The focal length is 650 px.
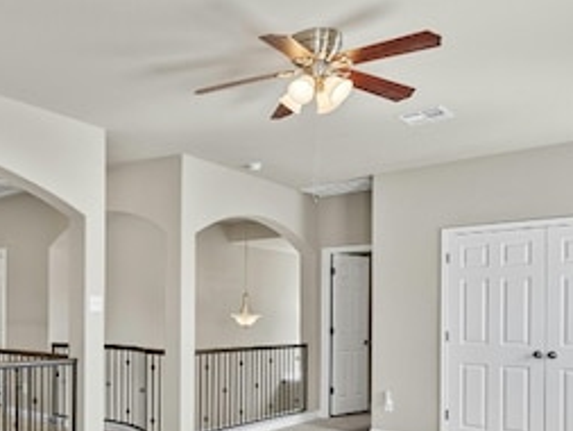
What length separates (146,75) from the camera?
168 inches

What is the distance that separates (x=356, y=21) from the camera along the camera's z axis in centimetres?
372

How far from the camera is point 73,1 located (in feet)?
10.6

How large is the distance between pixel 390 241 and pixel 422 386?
1.57 metres

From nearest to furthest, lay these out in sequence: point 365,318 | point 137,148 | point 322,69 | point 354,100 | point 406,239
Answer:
point 322,69 → point 354,100 → point 137,148 → point 406,239 → point 365,318

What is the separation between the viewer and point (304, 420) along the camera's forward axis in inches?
314

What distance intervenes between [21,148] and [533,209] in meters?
4.66

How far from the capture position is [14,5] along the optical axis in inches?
127

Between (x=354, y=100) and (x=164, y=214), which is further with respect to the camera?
(x=164, y=214)

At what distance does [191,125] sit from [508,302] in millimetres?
3452

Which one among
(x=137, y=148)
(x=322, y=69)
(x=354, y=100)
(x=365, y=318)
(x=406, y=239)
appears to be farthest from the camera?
(x=365, y=318)

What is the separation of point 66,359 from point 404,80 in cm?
318

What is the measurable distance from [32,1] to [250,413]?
7.27 m

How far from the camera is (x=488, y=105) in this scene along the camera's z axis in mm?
5372

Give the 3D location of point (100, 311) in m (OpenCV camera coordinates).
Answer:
(-1.55, 0.79, 5.18)

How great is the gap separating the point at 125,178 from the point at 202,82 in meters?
2.53

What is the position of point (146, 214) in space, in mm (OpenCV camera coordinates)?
(-1429, -15, 6474)

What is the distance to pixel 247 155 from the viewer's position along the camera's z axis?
6550 mm

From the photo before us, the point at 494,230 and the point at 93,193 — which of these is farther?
the point at 494,230

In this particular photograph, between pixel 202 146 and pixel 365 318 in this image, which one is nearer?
pixel 202 146

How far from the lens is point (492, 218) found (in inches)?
272

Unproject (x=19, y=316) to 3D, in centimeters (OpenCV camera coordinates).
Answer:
(-367, 135, 829)

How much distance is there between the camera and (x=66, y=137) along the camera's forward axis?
505 centimetres
